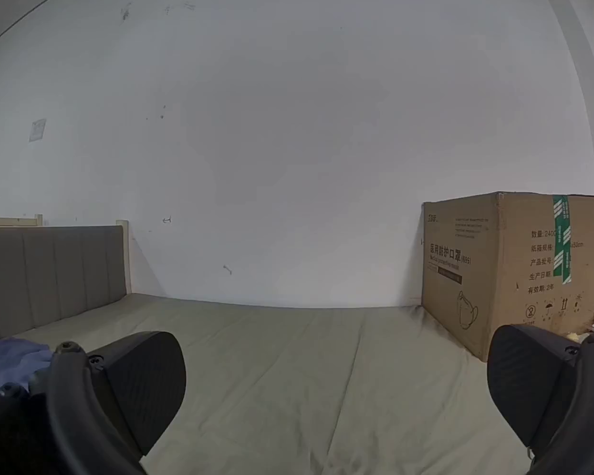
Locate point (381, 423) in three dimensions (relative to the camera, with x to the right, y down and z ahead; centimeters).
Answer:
(15.4, 38.2, 45.3)

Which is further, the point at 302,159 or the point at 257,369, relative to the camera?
the point at 302,159

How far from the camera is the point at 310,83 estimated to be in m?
1.193

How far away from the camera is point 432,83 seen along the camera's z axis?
1.134 meters

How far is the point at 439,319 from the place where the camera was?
97.4 centimetres

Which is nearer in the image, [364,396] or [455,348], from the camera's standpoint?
[364,396]

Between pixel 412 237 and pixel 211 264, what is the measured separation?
97.8cm

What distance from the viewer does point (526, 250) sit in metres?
0.572

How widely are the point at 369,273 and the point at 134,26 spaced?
7.020 feet

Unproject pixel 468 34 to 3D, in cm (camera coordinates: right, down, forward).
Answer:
(100.6, -120.6, 107.5)

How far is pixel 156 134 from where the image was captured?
4.192ft

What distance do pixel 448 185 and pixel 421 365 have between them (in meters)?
0.896

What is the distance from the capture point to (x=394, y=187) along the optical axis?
119.7cm

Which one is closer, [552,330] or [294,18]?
[552,330]

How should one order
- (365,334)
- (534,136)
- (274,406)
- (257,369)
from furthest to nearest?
1. (534,136)
2. (365,334)
3. (257,369)
4. (274,406)

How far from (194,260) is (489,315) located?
1246 millimetres

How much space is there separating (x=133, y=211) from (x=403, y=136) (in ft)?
4.791

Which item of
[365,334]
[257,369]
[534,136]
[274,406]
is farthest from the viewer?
[534,136]

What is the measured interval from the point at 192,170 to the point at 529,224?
1.404 metres

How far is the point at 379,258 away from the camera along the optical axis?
48.27 inches

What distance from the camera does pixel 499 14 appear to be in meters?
1.025

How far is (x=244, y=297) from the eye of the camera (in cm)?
128.8

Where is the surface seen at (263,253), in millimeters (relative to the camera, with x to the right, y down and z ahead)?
(-157, 78, 1268)
